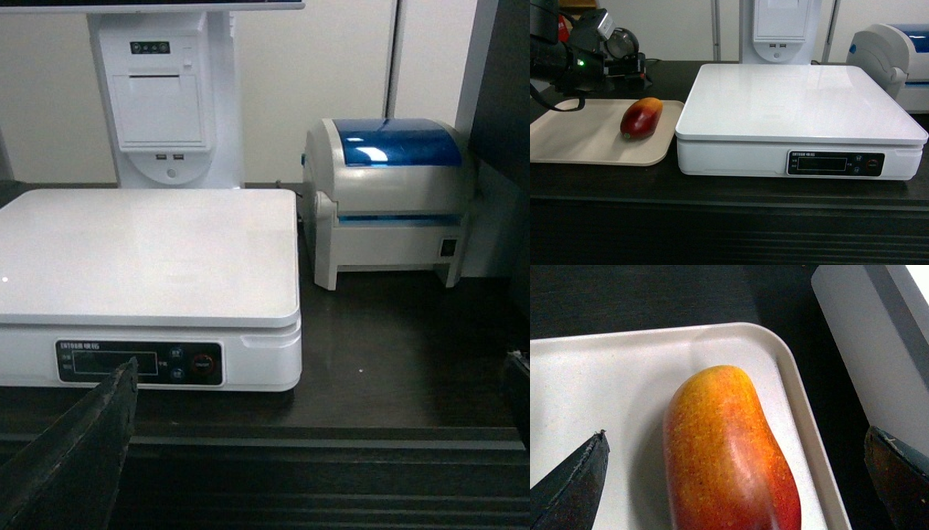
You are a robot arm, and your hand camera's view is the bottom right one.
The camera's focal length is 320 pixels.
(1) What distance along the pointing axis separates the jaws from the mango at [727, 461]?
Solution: about 1.7 cm
